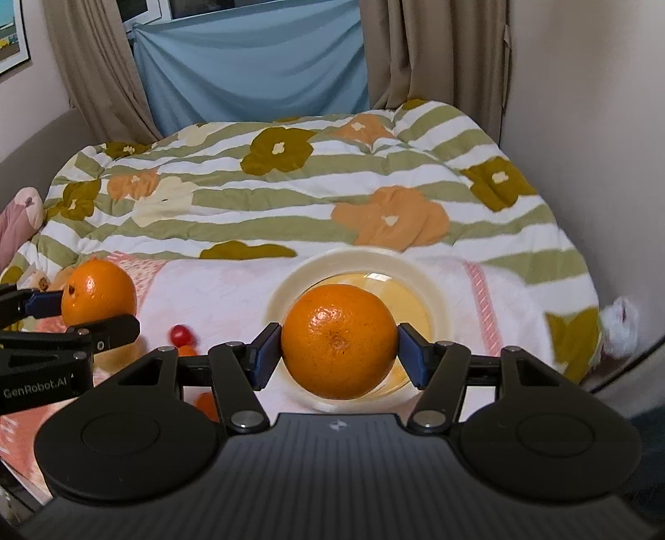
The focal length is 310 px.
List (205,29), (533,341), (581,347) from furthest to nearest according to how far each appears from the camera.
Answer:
1. (205,29)
2. (581,347)
3. (533,341)

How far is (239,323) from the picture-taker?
0.349 meters

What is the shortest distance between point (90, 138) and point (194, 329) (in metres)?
1.613

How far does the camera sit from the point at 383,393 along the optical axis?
0.879ft

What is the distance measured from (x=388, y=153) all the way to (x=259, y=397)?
768 mm

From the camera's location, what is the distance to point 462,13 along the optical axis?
2.914 feet

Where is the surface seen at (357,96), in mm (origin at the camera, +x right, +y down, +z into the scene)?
(103, -772, 1368)

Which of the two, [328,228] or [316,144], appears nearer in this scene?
[328,228]

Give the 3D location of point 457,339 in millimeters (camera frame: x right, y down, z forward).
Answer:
(131, 91, 309)

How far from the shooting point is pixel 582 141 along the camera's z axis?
68.7 cm

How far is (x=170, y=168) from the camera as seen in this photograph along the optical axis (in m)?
1.005

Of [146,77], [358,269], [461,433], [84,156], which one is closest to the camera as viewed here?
[461,433]

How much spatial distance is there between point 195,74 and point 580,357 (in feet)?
5.953

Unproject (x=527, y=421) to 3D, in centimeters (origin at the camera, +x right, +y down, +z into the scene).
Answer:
(4.0, 3.5, 4.9)

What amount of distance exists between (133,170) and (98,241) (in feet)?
1.182

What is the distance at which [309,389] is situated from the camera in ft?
0.412

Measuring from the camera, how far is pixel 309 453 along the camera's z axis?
0.048 metres

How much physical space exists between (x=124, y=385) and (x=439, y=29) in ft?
4.285

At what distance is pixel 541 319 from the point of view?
0.933ft

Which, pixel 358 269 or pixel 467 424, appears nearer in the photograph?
pixel 467 424

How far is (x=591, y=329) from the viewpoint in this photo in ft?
1.505

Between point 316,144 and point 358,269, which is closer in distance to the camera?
point 358,269

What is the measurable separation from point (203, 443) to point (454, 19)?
140.1 cm
